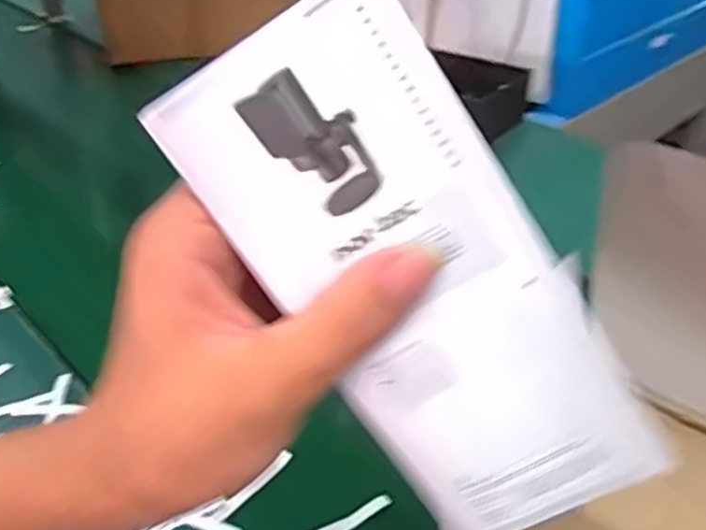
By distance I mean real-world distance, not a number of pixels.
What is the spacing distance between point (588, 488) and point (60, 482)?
0.168 metres

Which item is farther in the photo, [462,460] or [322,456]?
[322,456]

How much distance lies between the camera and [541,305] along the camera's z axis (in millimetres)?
216

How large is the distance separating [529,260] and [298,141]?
0.074 meters

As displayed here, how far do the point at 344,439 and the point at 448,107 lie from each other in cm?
45.9

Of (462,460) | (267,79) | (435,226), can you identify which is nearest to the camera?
(267,79)

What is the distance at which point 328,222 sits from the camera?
8.01 inches

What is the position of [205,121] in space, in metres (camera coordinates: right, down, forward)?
(-0.040, -0.038, 0.192)

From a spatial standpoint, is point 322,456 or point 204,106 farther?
point 322,456

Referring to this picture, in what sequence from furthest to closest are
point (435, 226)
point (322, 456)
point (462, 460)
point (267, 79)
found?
point (322, 456), point (462, 460), point (435, 226), point (267, 79)

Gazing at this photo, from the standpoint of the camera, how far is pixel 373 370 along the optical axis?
0.223 m

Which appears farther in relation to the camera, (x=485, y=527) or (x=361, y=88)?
(x=485, y=527)

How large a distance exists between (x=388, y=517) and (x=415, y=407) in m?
0.379

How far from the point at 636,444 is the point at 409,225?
0.342 feet

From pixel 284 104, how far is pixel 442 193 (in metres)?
0.050

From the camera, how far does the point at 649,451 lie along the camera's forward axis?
0.771 feet

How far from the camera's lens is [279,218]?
0.665 feet

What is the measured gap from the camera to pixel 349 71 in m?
0.189

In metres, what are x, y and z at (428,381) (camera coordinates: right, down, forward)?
(0.023, 0.036, 0.226)

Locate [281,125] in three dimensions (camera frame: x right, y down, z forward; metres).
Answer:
(-0.019, -0.037, 0.191)

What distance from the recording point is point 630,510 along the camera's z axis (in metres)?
0.304

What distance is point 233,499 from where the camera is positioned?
0.588 meters

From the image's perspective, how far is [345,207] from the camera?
20.3 centimetres
